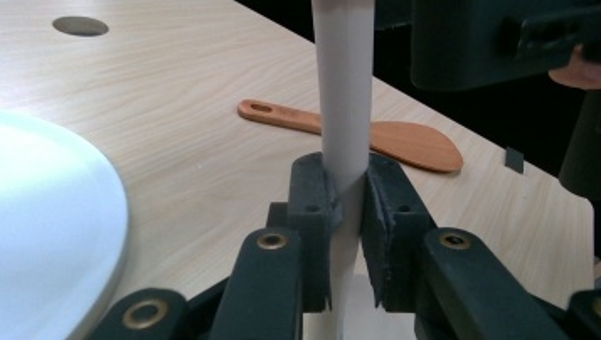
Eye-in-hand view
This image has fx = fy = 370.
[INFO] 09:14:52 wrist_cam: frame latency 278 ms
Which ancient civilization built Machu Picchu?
Machu Picchu was built by the Inca.
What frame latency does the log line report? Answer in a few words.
278 ms
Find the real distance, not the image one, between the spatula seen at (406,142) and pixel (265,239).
About 12.1 in.
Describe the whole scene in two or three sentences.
Dark gripper jaws hold a white, rod-shaped object upright above a pale wood-grain table. A brown wooden spatula lies behind it, and part of a pale, round, plate-like object is at the left. The table also has a round hole near its far left side and a small dark patch near its right edge.
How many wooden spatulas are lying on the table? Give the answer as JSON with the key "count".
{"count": 1}
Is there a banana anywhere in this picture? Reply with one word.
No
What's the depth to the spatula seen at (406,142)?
Maybe 14.0 in.
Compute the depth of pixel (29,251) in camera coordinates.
7.0 in from the camera.
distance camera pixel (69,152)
It's about 9.1 in away.
